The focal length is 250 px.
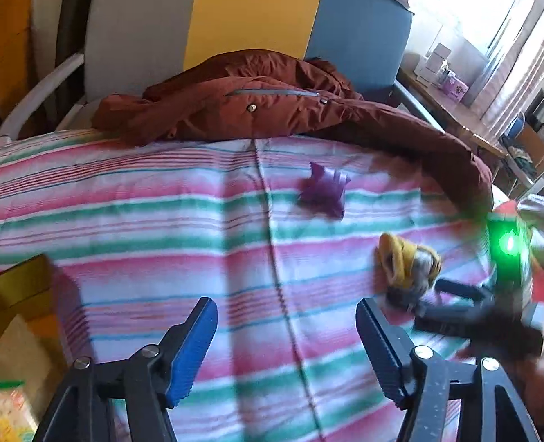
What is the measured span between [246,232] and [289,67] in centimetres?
32.6

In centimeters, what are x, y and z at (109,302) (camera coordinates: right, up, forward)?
(-13.8, -6.6, 17.1)

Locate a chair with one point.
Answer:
(251, 9)

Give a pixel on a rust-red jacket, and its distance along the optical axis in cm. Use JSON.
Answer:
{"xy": [251, 107], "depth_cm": 28.2}

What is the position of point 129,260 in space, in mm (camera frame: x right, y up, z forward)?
(-127, -33, 196)

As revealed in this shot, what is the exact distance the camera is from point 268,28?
0.600 meters

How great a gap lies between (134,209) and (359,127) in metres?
0.331

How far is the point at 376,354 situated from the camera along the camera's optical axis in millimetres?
84

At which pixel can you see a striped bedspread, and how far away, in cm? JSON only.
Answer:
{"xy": [169, 234], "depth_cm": 22.0}

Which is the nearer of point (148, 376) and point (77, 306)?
point (148, 376)

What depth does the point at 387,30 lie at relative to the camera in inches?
24.55

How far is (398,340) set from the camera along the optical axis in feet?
0.258

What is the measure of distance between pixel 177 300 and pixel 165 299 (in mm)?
10

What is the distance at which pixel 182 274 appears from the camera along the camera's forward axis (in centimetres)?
20.2

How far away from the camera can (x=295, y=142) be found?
1.122ft

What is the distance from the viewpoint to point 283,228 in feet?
0.822

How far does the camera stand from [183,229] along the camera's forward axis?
227 mm

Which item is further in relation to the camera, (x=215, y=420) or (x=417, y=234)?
(x=417, y=234)

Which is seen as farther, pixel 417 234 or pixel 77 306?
pixel 417 234

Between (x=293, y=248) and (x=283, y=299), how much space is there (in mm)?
53
